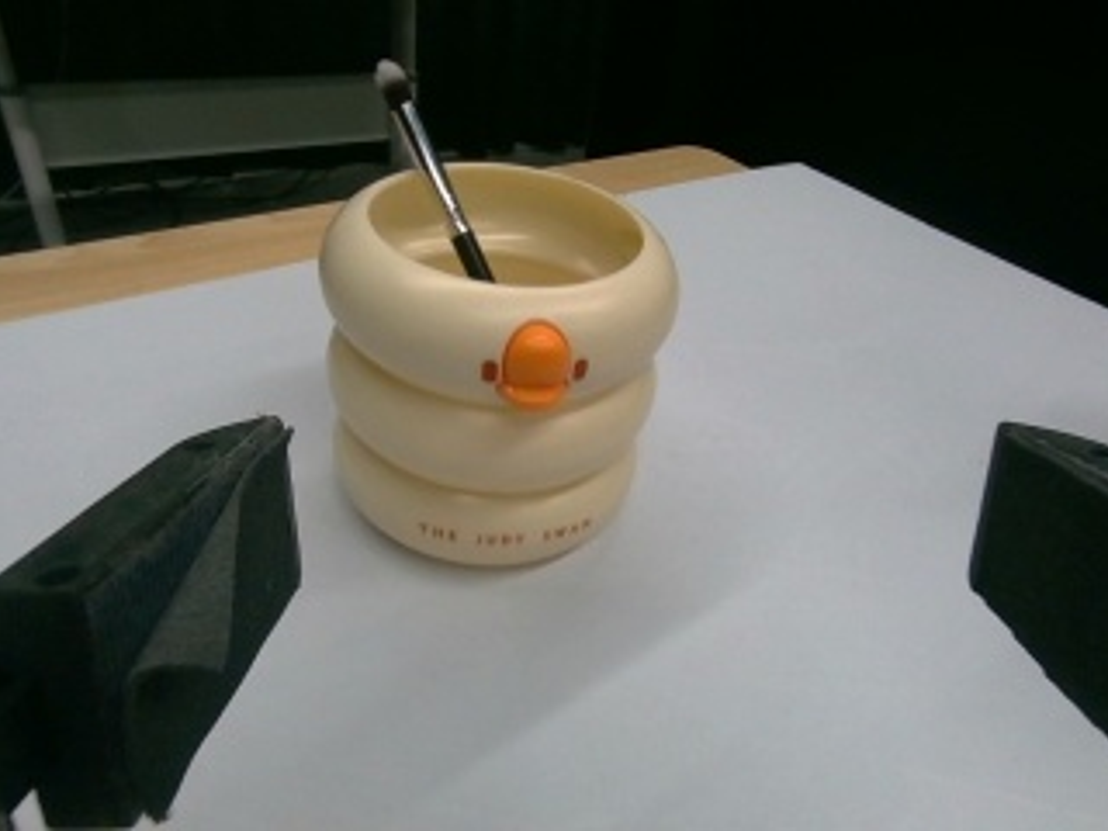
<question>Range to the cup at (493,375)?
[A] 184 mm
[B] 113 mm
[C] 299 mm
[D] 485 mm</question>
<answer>[A] 184 mm</answer>
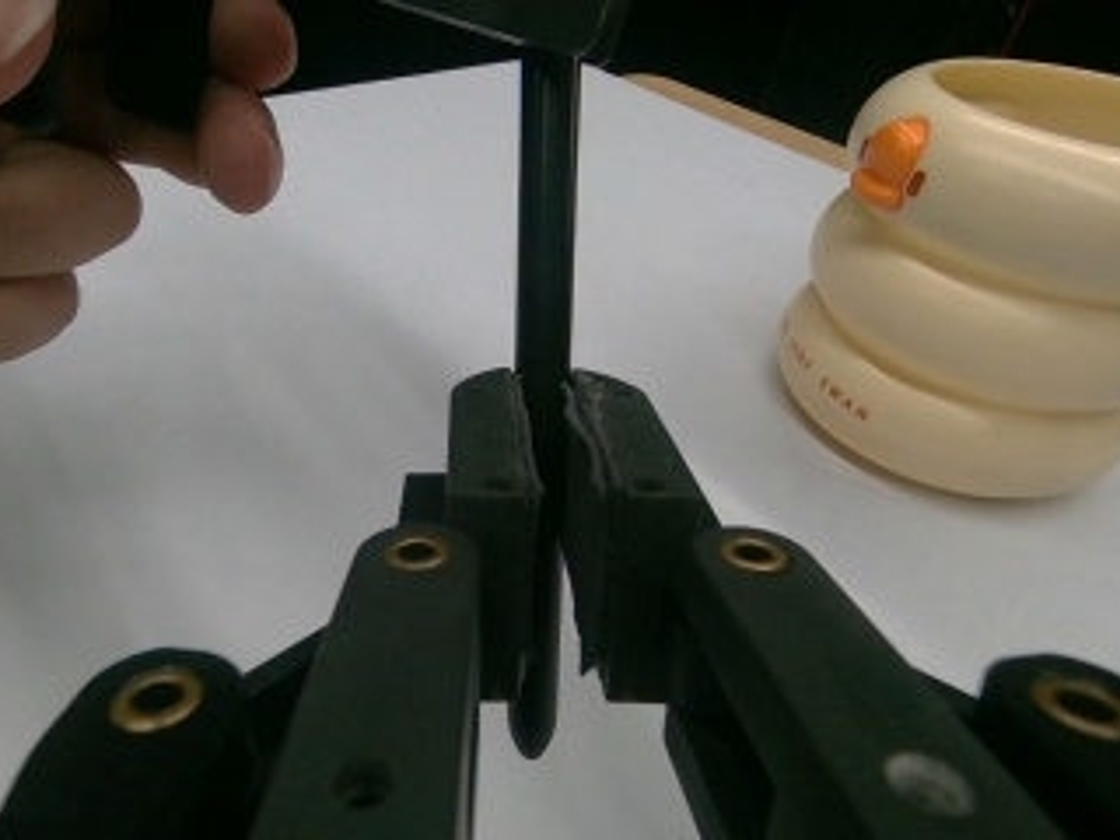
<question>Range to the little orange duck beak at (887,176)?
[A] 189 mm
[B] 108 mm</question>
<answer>[A] 189 mm</answer>
